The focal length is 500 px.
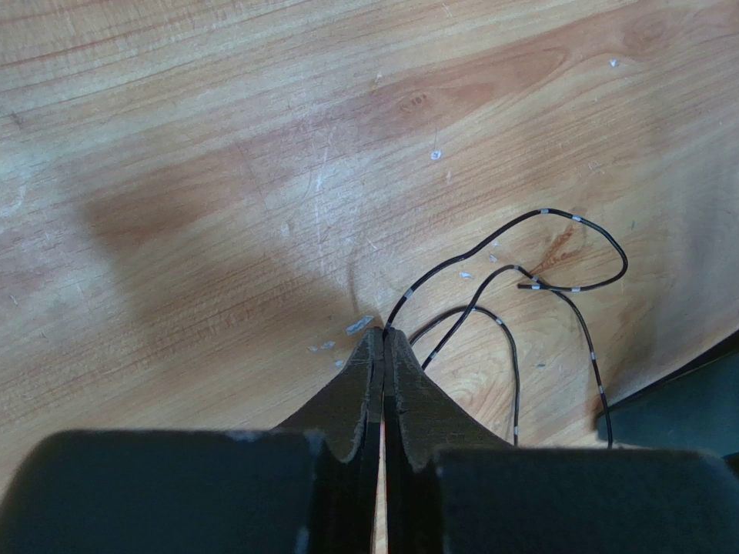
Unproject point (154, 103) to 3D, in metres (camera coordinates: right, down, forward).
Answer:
(-0.047, -0.038, 0.111)

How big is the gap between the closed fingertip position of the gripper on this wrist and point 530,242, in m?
0.061

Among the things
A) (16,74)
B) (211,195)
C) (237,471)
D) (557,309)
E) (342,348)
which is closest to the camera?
(237,471)

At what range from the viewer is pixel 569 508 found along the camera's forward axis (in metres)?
0.030

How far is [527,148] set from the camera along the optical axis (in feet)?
0.505

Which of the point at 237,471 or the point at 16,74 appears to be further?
the point at 16,74

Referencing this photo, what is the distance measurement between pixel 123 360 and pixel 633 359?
0.632ft

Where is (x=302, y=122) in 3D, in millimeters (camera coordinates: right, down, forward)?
(-17, -38, 125)

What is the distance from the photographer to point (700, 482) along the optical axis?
0.031 m

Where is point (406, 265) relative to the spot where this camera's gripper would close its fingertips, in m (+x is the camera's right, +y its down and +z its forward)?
(0.007, -0.024, 0.000)

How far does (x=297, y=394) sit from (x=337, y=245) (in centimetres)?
4.6

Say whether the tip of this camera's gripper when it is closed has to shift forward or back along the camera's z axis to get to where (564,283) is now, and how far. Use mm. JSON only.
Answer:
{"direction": "forward", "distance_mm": 29}

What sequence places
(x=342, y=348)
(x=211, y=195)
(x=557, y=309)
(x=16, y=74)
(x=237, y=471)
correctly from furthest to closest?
(x=557, y=309), (x=342, y=348), (x=211, y=195), (x=16, y=74), (x=237, y=471)

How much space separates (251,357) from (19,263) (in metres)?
0.058

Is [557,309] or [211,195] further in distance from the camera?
[557,309]

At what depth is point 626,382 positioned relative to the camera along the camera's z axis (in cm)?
21.0

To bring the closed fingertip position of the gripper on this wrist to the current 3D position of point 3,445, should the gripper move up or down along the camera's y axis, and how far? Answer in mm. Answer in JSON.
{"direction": "down", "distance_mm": 20}

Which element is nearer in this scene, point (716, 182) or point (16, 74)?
point (16, 74)

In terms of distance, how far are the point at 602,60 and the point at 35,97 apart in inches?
6.05

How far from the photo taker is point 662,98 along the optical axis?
17.0cm

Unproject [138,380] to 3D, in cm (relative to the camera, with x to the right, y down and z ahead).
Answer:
(-5.9, 2.6, 12.9)

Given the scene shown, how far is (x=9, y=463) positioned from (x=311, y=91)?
117 mm

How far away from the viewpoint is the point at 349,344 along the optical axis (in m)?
0.150

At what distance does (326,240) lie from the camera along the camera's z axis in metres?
0.137

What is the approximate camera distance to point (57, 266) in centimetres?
11.4

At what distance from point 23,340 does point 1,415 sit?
19 mm

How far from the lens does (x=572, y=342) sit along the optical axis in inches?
7.42
